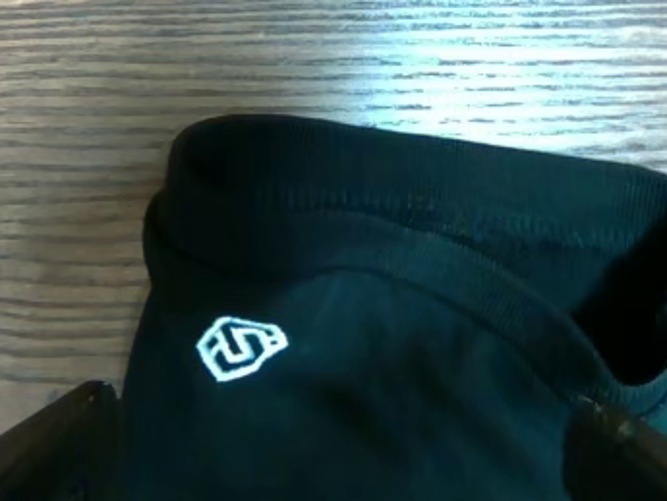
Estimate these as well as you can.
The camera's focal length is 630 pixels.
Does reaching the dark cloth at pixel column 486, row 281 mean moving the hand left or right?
It's right for the dark cloth.
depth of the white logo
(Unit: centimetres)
Somewhere near 14.3 cm.
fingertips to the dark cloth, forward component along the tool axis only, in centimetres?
5.2 cm in the pointing direction.
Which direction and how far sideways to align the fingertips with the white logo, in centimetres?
2.4 cm to the left, approximately.
